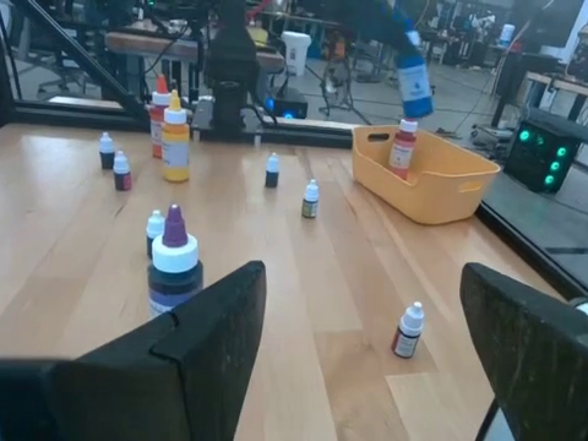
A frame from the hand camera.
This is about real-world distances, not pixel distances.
What distance separates point 49,250 from point 177,330?
Around 14.7 inches, point to point.
farther from camera: point 49,250 or point 177,330?
Point 49,250 sits farther back.
depth from camera for point 177,265
Close to 9.7 inches.
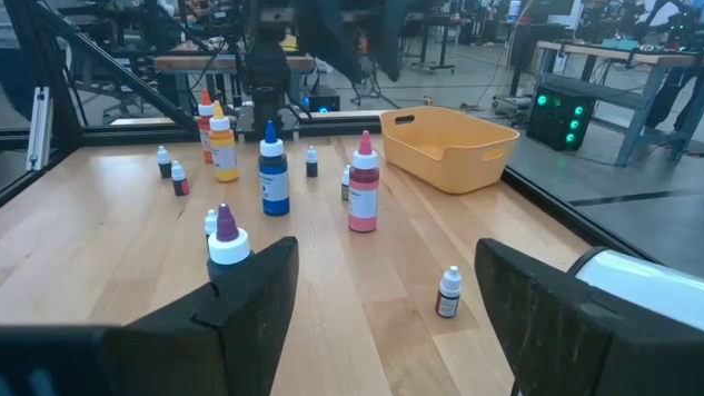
What distance separates point 607,82 from point 464,380?
Around 142.9 inches, point to point.
farther from camera: point 607,82 or point 190,236?
Point 607,82 sits farther back.
depth from camera for point 552,124
Close to 120.3 inches.
